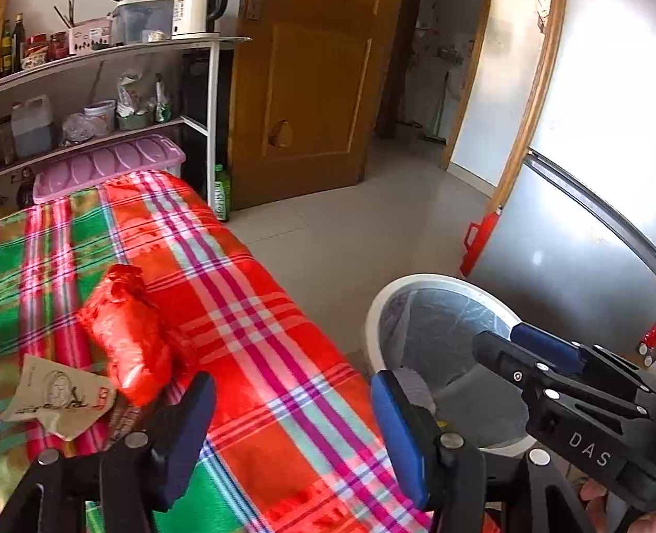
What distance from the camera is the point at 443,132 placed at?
11.159 ft

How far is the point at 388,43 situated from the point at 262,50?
0.688m

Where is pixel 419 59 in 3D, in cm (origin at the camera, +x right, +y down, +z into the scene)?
(98.4, -210.8, 267.3)

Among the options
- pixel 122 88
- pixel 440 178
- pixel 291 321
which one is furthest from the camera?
pixel 440 178

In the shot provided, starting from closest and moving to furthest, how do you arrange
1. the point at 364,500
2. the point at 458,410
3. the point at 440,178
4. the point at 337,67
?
the point at 364,500, the point at 458,410, the point at 337,67, the point at 440,178

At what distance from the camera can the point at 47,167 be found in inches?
30.92

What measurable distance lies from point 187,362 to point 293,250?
3.373 ft

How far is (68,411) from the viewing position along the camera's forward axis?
0.413ft

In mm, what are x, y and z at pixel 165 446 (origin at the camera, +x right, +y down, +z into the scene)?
(-40, 45, 63)

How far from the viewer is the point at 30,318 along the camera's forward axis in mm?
176

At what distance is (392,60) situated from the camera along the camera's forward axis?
241.4 centimetres

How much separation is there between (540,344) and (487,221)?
1.059 m

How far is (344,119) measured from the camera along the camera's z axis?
1.414 metres

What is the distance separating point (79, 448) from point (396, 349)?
398 millimetres

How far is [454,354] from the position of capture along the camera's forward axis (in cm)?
44.1

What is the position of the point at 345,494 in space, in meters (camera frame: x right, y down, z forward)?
(0.013, 0.125, 0.144)

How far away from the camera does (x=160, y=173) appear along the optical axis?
0.387m

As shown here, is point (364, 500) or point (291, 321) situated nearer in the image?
point (364, 500)

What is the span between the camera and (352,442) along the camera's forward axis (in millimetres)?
171

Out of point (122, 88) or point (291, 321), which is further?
point (122, 88)

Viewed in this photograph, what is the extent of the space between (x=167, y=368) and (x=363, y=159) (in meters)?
1.684

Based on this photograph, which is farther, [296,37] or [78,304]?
[296,37]

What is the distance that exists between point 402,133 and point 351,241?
7.202 feet
